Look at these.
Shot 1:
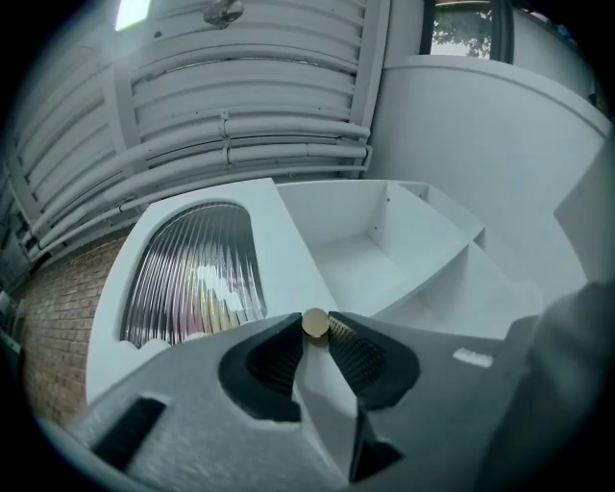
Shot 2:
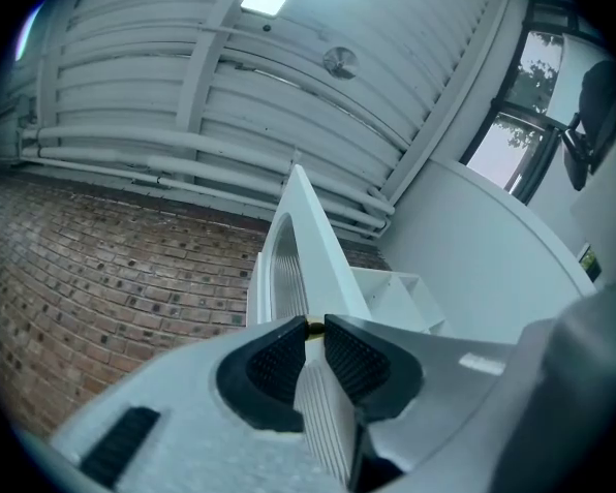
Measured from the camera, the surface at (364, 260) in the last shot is 135.4 cm away.
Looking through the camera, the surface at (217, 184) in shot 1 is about 80.6 cm away.
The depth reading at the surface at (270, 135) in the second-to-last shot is 98.7 cm.
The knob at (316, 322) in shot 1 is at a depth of 10.2 cm.
